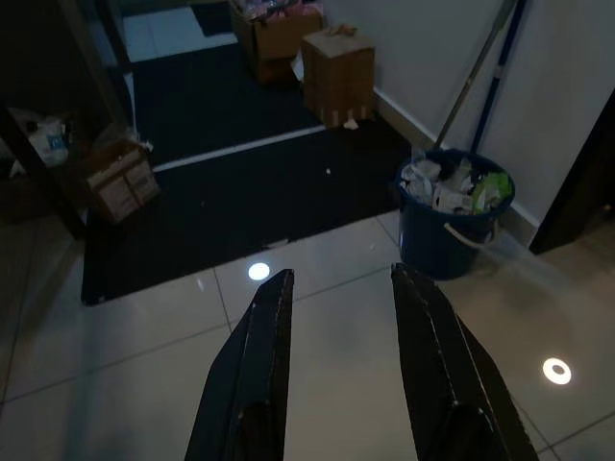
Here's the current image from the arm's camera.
Out of the point at (x=218, y=261) and the point at (x=187, y=335), closest to the camera is the point at (x=187, y=335).
The distance between the lens and the point at (x=218, y=305) is 1.08 m.
The z-distance from the camera to the point at (x=543, y=395) is 0.91 m.
